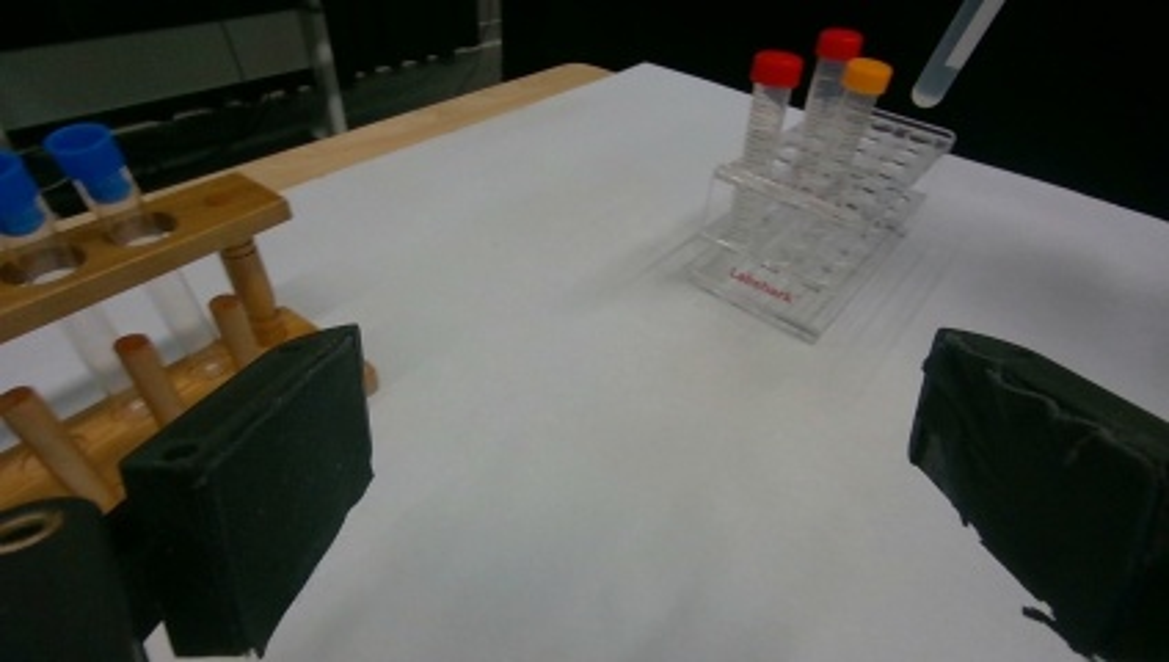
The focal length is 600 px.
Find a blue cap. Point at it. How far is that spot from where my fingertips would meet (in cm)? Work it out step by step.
Where the fingertips would meet: at (639, 366), depth ~ 11.2 cm
Blue cap: at (84, 144), depth ~ 18.3 cm
Forward = object depth - fingertip depth = 18.3 - 11.2 = 7.1 cm
Right of the fingertips ~ -16.4 cm
Down from the fingertips ~ -6.4 cm
Distance = sqrt(forward**2 + right**2 + down**2) = sqrt(7.1**2 + (-16.4)**2 + (-6.4)**2) = 19.0 cm
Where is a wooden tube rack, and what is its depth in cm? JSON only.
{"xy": [224, 211], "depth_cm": 22.1}
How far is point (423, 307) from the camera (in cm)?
31.8
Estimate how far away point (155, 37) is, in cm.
136.1
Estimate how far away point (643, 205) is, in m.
0.420
